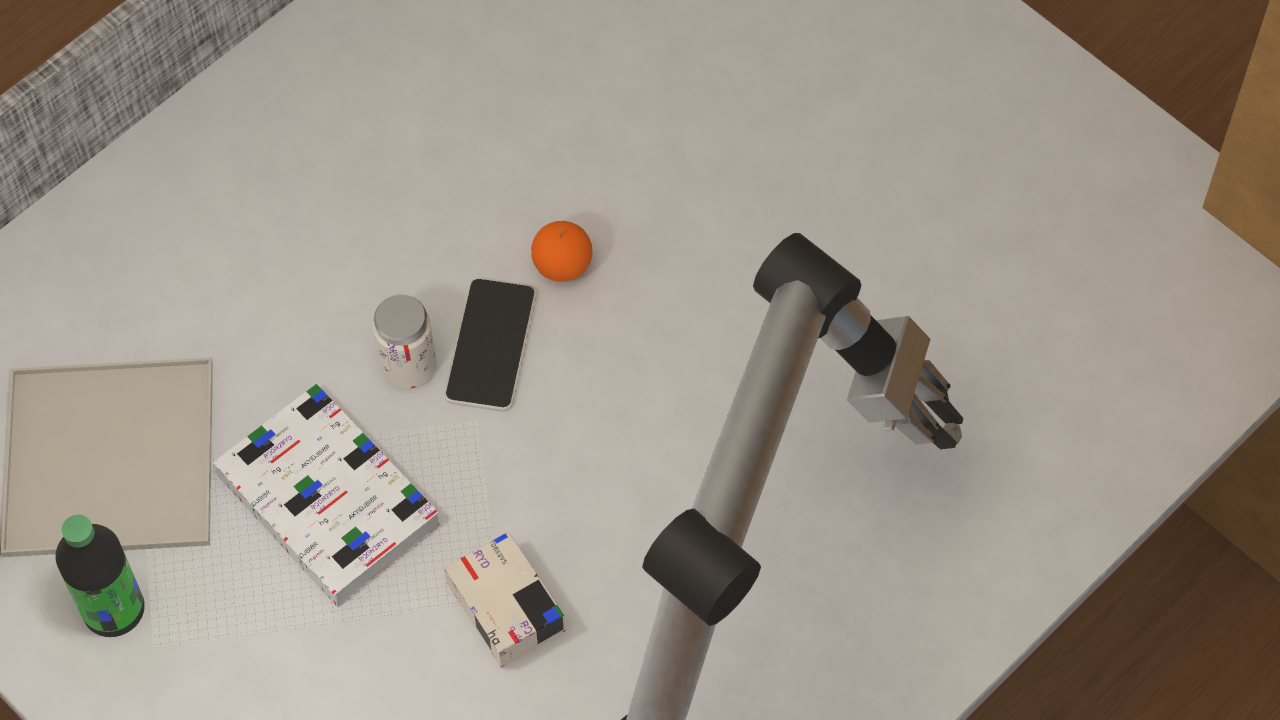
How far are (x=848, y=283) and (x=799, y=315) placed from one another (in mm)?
62

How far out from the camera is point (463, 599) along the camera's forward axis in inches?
113.49

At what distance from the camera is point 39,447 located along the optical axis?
9.869 feet

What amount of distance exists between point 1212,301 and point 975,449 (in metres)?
0.33

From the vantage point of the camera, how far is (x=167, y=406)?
3030mm

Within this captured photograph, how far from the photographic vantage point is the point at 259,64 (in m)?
3.24

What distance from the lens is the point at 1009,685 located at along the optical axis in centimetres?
354.4

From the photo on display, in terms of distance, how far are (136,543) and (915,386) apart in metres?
0.85

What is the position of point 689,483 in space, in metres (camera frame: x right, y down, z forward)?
(0.053, 0.133, 2.983)

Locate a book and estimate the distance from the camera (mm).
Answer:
[327,494], 2944 mm

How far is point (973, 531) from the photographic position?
9.689ft

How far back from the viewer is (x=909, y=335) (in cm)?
271.1

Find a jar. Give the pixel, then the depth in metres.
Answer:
[404, 341], 2.945 metres

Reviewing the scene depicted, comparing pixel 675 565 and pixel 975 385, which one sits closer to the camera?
pixel 675 565

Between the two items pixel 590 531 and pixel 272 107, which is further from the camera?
pixel 272 107

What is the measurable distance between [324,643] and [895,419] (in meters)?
0.66

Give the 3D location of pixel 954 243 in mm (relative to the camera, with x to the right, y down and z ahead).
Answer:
(353, -131, 3119)

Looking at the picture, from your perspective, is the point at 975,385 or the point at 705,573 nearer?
the point at 705,573

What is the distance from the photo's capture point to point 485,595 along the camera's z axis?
9.436 ft
